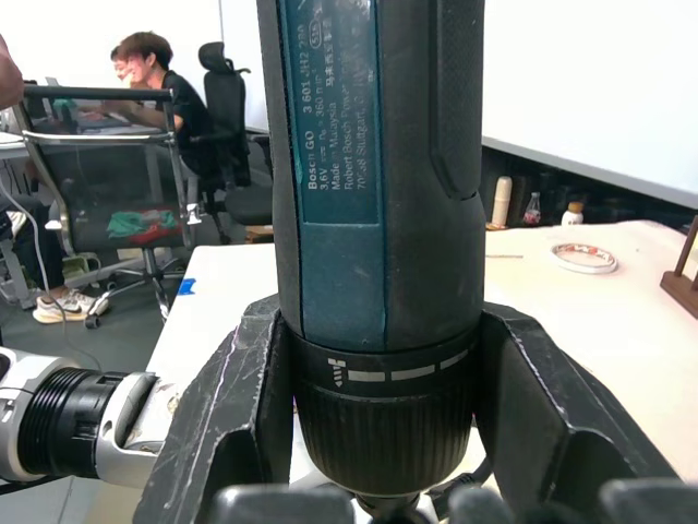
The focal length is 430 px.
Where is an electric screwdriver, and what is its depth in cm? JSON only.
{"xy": [374, 82], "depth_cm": 6.0}
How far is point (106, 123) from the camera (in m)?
1.322
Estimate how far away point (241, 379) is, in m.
0.063
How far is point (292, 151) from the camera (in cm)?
6.6
